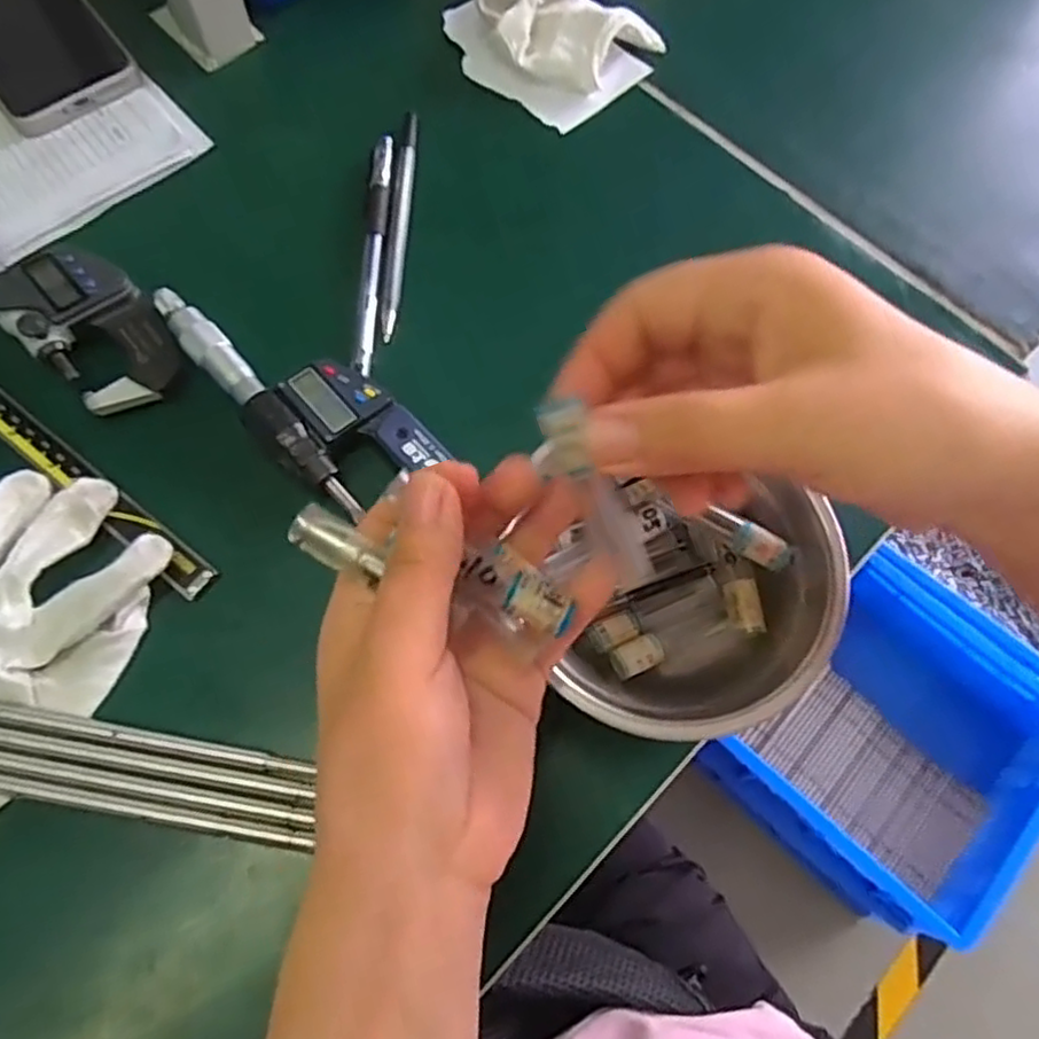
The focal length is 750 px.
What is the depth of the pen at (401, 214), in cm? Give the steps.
Edge pixels: (410, 112), (385, 344)
Actual size parallel to the image plane ≈ 11.9 cm
Size in the image = sqrt((410 - 385)^2 + (344 - 112)^2) = 233 px
Distance = focal length * actual size / size in the image = 750 * 11.9 / 233 = 38.3 cm
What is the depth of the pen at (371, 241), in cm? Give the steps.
Edge pixels: (385, 134), (360, 374)
Actual size parallel to the image plane ≈ 12.1 cm
Size in the image = sqrt((385 - 360)^2 + (374 - 134)^2) = 241 px
Distance = focal length * actual size / size in the image = 750 * 12.1 / 241 = 37.7 cm
